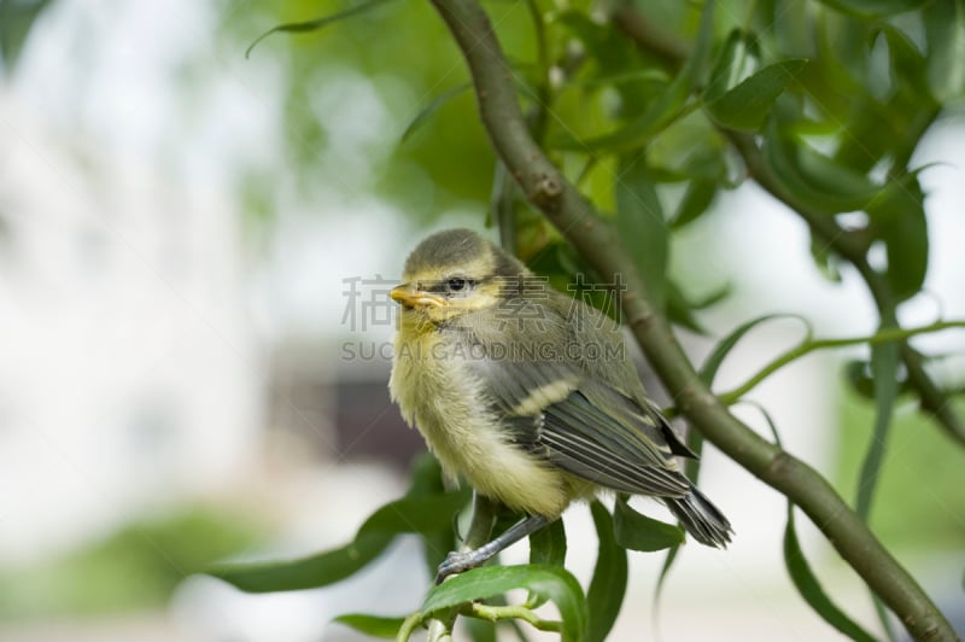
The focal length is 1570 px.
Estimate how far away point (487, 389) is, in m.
0.328
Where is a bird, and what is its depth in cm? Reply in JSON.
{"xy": [528, 394], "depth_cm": 32.5}
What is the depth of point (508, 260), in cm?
33.8
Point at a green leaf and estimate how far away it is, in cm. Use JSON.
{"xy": [348, 554], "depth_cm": 30.7}
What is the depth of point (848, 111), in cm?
36.2
